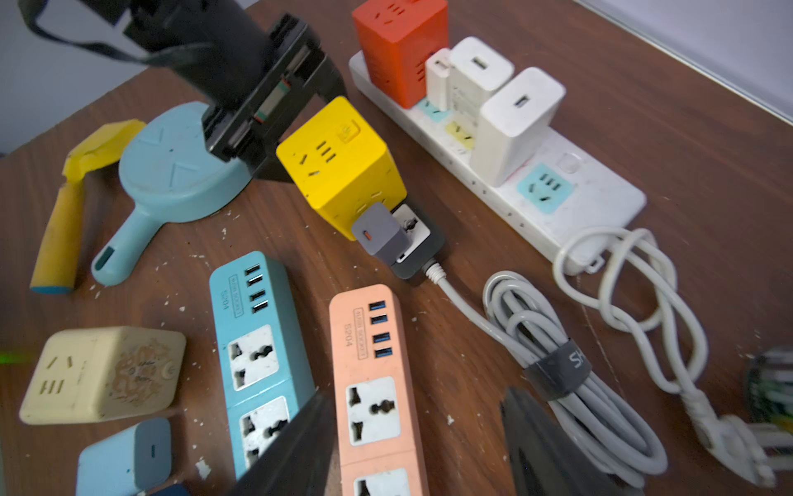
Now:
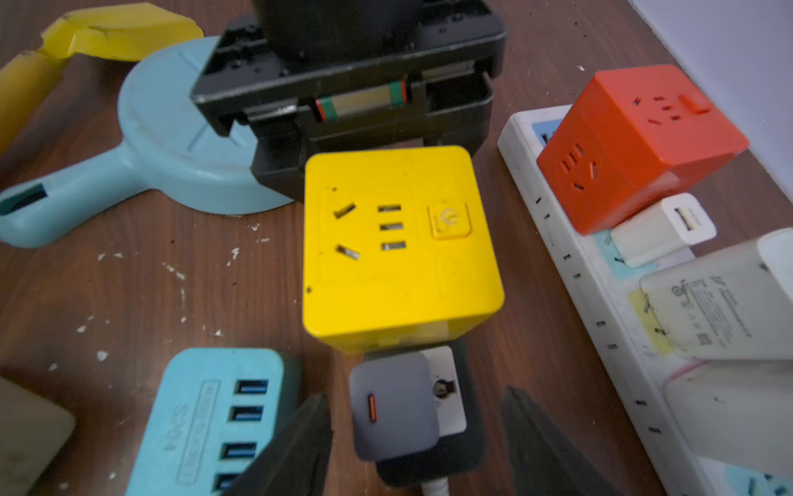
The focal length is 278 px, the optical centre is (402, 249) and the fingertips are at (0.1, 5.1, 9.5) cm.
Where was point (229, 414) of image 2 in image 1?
[246, 284]
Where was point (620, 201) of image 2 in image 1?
[401, 75]
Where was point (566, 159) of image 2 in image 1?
[375, 69]
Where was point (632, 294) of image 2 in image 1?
[447, 126]
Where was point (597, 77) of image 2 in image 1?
[353, 15]
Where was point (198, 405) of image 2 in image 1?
[231, 287]
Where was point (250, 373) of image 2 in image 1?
[249, 265]
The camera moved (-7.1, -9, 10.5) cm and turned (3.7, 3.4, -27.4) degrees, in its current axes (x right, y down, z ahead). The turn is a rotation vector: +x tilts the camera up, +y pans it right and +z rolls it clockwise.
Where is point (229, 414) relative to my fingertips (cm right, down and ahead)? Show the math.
Same point in image 1: (246, 284)
Lens distortion: small
Corrected for the turn = (246, 284) rotated by (-3.7, -3.4, 27.4) degrees = (221, 220)
Shift in y = 220 - 414 = -194 px
Pixels from centre = 220 - 249 = -29 px
Depth = (focal length * move down - pixels from centre * move ahead) / shift = (278 * (-9) - (-29) * 10.5) / (-194) = (-2502 - (-304.5)) / (-194) = -2197.5 / (-194) = 11.3 cm
Right of the camera ≈ -7.1 cm
Down from the camera ≈ 6.3 cm
From the fingertips = (right, down, depth) - fingertips = (-7.1, 6.3, 11.3) - (0.1, 5.1, 9.5) = (-7.2, 1.2, 1.8) cm
Between the fingers? no
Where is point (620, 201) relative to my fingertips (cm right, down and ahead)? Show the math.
Same point in image 1: (401, 75)
Lens distortion: small
Corrected for the turn = (401, 75) rotated by (-3.7, -3.4, 27.4) degrees = (458, 114)
Shift in x = 458 - 620 = -162 px
Pixels from centre = 458 - 402 = 56 px
Depth = (focal length * move right - pixels from centre * move ahead) / shift = (278 * (-7.1) - 56 * 10.5) / (-162) = (-1973.8 - 588) / (-162) = -2561.8 / (-162) = 15.8 cm
Right of the camera = (x - centre x) * depth / focal length = (620 - 402) * 15.8 / 278 = 12.4 cm
Down from the camera = (y - centre y) * depth / focal length = (201 - 249) * 15.8 / 278 = -2.7 cm
From the fingertips = (right, down, depth) - fingertips = (12.4, -2.7, 15.8) - (0.1, 5.1, 9.5) = (12.3, -7.8, 6.3) cm
Between the fingers? no
